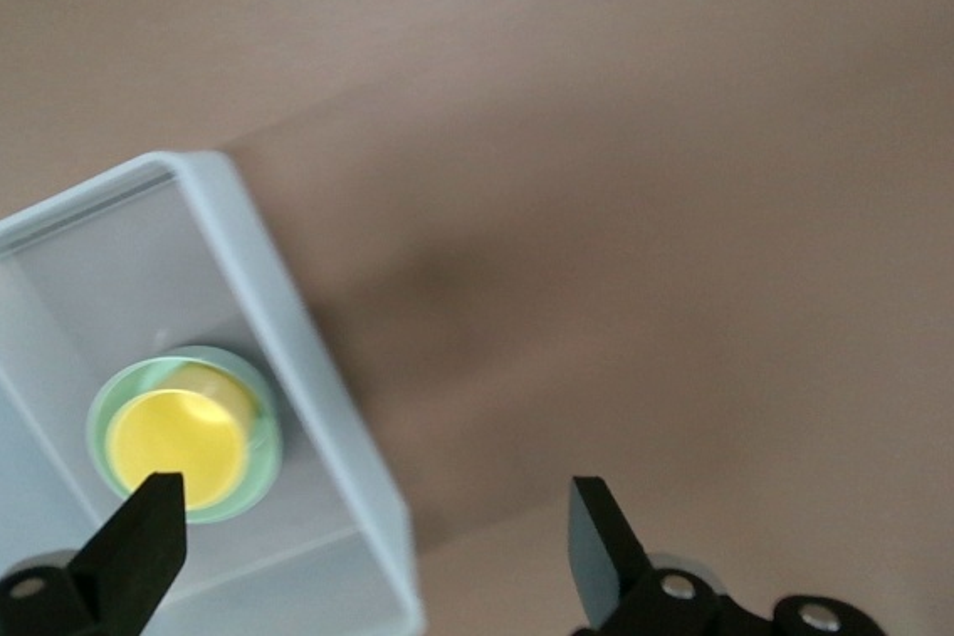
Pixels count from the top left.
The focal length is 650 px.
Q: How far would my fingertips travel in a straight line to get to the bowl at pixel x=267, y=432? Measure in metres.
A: The gap is 0.277 metres.
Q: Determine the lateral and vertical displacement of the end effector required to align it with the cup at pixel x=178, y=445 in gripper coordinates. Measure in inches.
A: To center the cup at pixel x=178, y=445 on the tool axis, the gripper moves 5.2 inches to the left and 3.0 inches down.
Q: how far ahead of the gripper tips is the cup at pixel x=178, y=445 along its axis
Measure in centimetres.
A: 20.7 centimetres more.
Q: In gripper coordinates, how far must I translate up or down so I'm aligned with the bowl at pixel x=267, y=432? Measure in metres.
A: The TCP, moving up or down in the end effector's frame to center on the bowl at pixel x=267, y=432, needs to go 0.084 metres down.
